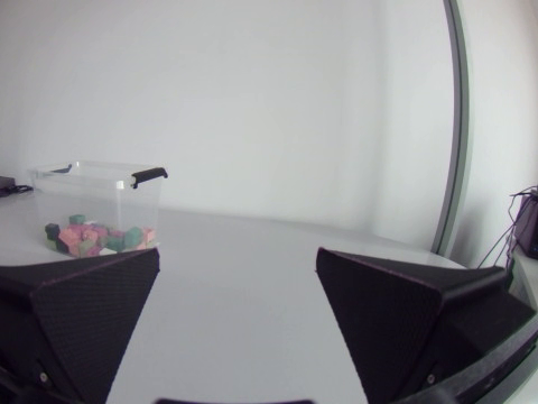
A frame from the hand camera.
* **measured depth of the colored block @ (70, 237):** 41.7 cm.
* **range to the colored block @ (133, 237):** 43.3 cm.
